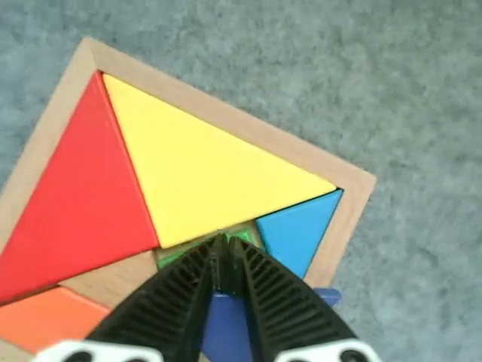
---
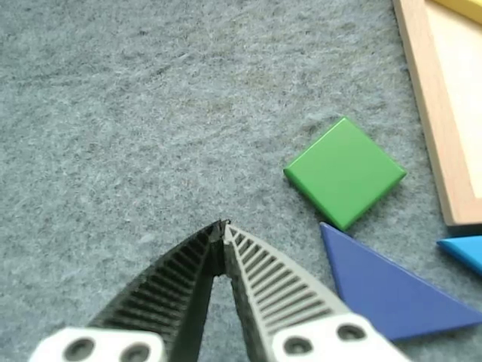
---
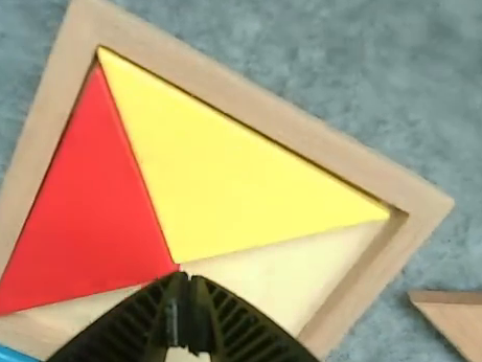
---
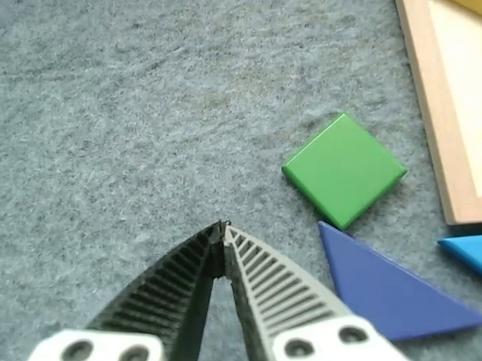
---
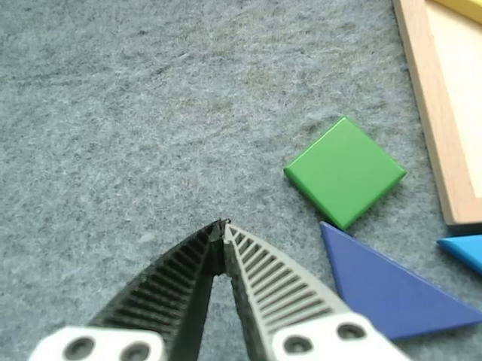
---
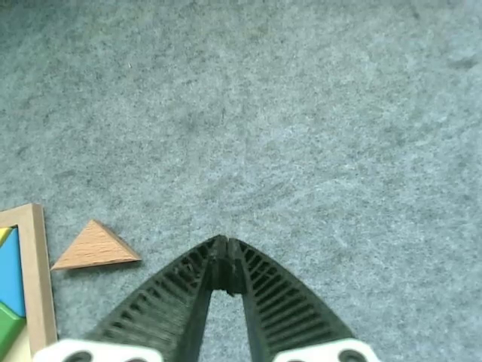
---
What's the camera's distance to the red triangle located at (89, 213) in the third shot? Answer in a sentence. It's 5.5 in away.
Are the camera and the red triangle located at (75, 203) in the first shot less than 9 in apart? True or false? True
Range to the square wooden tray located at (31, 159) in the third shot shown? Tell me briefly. Roughly 5.2 in from the viewpoint.
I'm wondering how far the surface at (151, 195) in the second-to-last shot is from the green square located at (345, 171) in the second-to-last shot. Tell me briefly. ~3.5 in
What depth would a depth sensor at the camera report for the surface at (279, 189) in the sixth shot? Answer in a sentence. The surface at (279, 189) in the sixth shot sits about 7.2 in away.
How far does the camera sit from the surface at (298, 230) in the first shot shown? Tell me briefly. Maybe 4.9 in.
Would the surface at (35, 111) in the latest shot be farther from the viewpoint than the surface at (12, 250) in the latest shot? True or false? True
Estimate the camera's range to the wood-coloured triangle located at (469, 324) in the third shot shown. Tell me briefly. Depth: 6.3 in.
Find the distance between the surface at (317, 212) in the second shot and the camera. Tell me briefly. 5.7 in or so.
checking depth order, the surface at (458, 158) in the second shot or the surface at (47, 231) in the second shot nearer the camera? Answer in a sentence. The surface at (458, 158) in the second shot sits closer.
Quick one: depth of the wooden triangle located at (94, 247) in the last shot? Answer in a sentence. It's roughly 7.1 in from the lens.
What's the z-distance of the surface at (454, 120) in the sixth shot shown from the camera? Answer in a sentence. The camera is 7.1 in from the surface at (454, 120) in the sixth shot shown.
